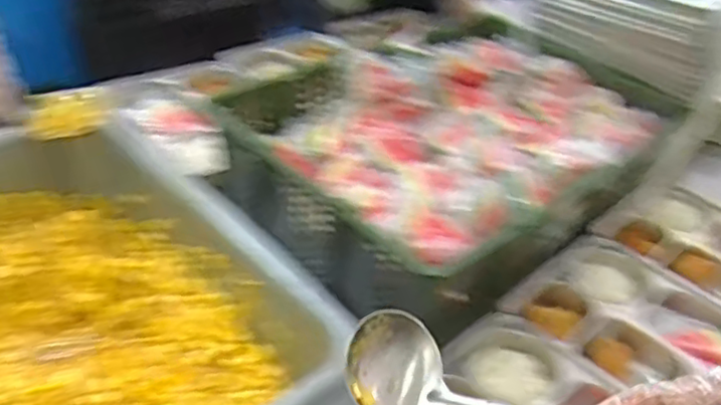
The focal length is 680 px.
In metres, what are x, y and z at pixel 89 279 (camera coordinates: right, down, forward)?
(-0.260, 0.075, 0.671)

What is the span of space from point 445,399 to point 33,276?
427 mm

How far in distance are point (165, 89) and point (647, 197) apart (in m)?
0.756

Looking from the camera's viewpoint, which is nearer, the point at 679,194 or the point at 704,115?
the point at 679,194

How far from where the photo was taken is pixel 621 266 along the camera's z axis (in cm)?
81.1

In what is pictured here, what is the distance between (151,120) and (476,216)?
0.574 m

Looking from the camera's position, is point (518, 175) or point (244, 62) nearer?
point (518, 175)

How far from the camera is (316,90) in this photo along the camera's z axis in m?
0.906

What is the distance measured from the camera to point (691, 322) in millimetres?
750

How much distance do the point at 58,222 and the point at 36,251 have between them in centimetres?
4.3

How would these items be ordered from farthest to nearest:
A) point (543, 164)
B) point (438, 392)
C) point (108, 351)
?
1. point (543, 164)
2. point (108, 351)
3. point (438, 392)

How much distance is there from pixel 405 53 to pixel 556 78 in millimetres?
227

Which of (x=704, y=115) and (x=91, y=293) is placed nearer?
(x=91, y=293)

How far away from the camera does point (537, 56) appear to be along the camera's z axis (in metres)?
1.032

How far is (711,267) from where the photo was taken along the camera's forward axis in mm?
853

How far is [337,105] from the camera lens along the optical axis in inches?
35.66

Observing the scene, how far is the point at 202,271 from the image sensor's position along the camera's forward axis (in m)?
0.667

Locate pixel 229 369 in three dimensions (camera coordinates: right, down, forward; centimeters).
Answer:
(-11.5, 14.8, 60.3)

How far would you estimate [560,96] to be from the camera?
0.964 metres

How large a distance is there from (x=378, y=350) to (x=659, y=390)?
0.570 feet

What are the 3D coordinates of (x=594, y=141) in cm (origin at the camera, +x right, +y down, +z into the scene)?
(29.3, -7.7, 83.5)

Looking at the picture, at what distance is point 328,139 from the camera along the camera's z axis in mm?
861

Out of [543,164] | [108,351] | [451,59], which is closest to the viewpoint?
[108,351]
